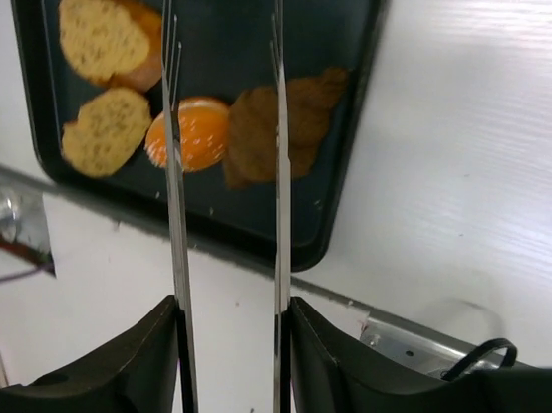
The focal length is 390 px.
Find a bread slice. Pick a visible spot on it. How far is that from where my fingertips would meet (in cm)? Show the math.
Where the fingertips would meet: at (233, 300), depth ≈ 14.9 cm
Bread slice: at (108, 131), depth ≈ 35.9 cm
Forward = object depth − fingertip depth = 35.9 − 14.9 = 21.0 cm
Right of the fingertips ≈ -11.9 cm
Down from the fingertips ≈ -12.5 cm
Distance = √(forward² + right² + down²) = √(21.0² + (-11.9)² + (-12.5)²) = 27.2 cm
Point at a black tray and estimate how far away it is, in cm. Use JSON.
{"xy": [225, 34], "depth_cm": 30.0}
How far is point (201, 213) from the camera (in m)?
0.384
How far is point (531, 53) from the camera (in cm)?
21.9
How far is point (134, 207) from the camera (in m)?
0.407
